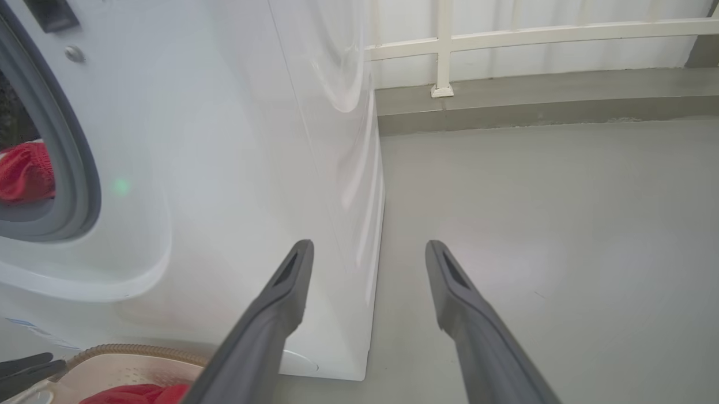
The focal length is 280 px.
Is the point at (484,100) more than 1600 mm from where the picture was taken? No
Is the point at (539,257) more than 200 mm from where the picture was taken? Yes
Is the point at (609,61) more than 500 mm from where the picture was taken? Yes
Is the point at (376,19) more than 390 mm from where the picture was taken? Yes
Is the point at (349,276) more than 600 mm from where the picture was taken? No
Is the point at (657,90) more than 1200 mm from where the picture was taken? No
